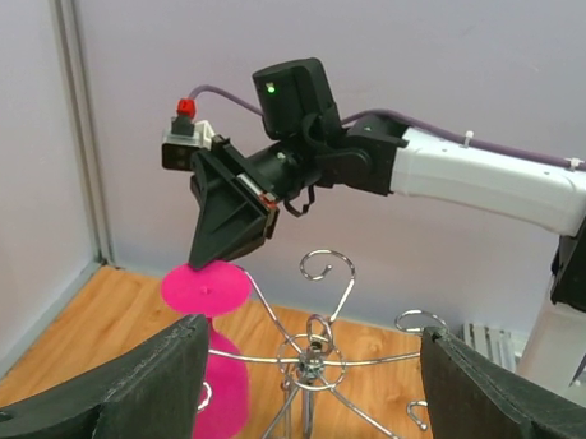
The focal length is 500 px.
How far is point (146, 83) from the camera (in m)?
0.793
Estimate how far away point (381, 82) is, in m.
0.719
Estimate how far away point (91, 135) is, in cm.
85.6
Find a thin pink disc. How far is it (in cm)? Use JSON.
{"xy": [212, 291], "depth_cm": 44.0}
